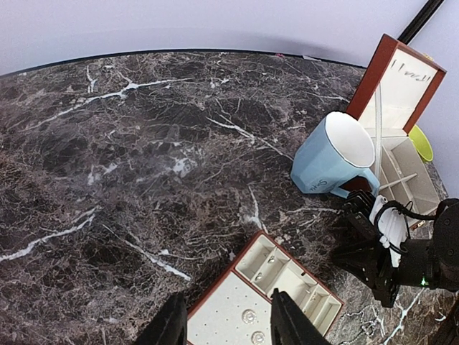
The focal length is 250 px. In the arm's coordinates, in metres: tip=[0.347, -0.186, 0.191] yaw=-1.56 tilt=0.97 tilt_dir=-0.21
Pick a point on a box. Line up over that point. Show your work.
Box: pixel (409, 78)
Going straight down, the gripper lands at: (179, 301)
Gap right in the image: about 0.329 m
Gap up in the image: about 0.296 m
Image right, in the arm's axes = (cos(yaw), sin(yaw)) = (cos(-1.56), sin(-1.56)) = (0.011, -1.000)
Image up, in the arm's axes = (-sin(yaw), cos(yaw)) = (1.000, 0.011)
Move = gap right * image right + gap up * image up = 0.329 * (0.011, -1.000) + 0.296 * (1.000, 0.011) = (0.300, -0.326) m
Goal = tip + move = (0.347, -0.186) + (0.300, -0.326) = (0.647, -0.512) m
Length of the move = sqrt(0.300^2 + (-0.326)^2) = 0.443 m
Already lined up (within 0.02 m)? 0.443 >= 0.02, so no
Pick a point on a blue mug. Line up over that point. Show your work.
Blue mug: pixel (337, 154)
Going straight down, the gripper lands at: (179, 301)
Gap right in the image: about 0.149 m
Gap up in the image: about 0.144 m
Image right, in the arm's axes = (cos(yaw), sin(yaw)) = (cos(-1.56), sin(-1.56)) = (0.011, -1.000)
Image up, in the arm's axes = (-sin(yaw), cos(yaw)) = (1.000, 0.011)
Move = gap right * image right + gap up * image up = 0.149 * (0.011, -1.000) + 0.144 * (1.000, 0.011) = (0.146, -0.147) m
Goal = tip + move = (0.347, -0.186) + (0.146, -0.147) = (0.493, -0.333) m
Length of the move = sqrt(0.146^2 + (-0.147)^2) = 0.207 m
Already lined up (within 0.02 m)? 0.207 >= 0.02, so no
